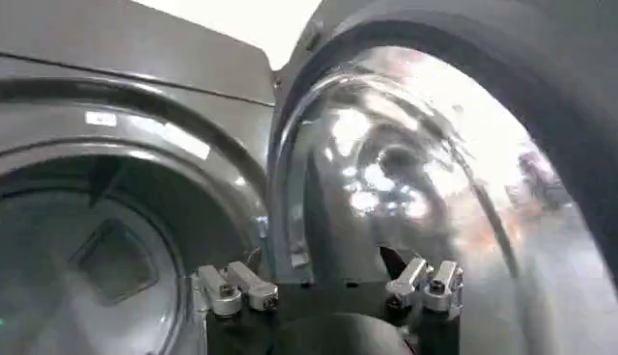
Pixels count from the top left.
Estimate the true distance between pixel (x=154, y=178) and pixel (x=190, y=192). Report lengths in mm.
55
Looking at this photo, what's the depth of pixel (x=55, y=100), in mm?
385
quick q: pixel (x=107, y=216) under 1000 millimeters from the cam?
yes
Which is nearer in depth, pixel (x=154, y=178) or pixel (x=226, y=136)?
pixel (x=154, y=178)
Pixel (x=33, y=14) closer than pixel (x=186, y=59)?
yes
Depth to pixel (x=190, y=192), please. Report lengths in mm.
491
